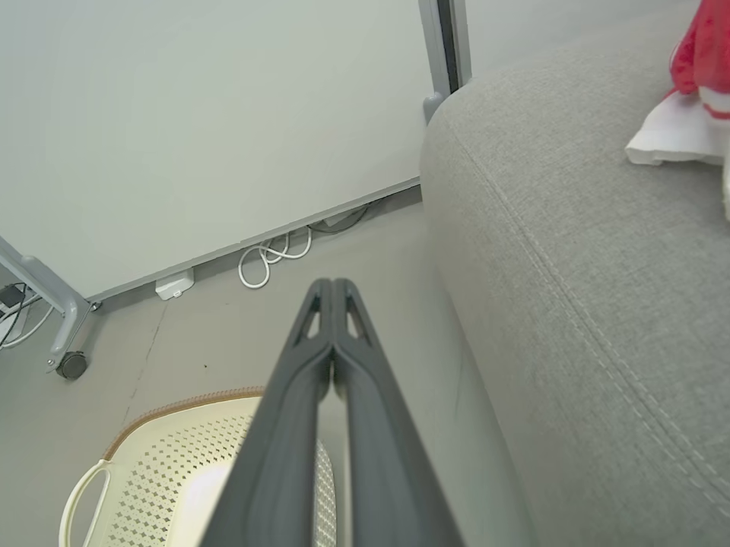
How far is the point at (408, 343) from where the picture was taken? Depth: 622 millimeters.
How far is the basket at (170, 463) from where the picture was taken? Depth: 508 millimeters.
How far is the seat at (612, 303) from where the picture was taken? Depth: 200 millimeters.
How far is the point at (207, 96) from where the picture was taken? Depth: 627 millimeters.
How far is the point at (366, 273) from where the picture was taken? Depth: 763 millimeters.
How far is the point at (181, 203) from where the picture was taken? Depth: 751 millimeters.
